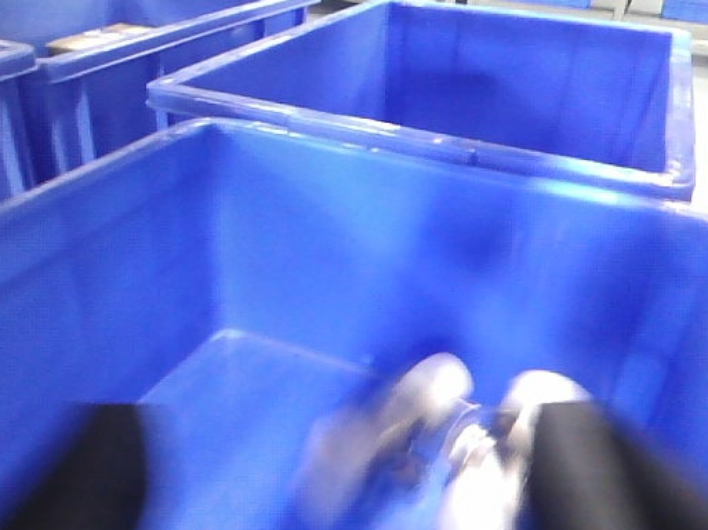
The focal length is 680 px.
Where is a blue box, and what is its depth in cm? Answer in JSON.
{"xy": [442, 82], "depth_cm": 84.8}
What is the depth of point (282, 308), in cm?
48.7
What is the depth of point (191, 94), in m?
0.46
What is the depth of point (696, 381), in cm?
31.8
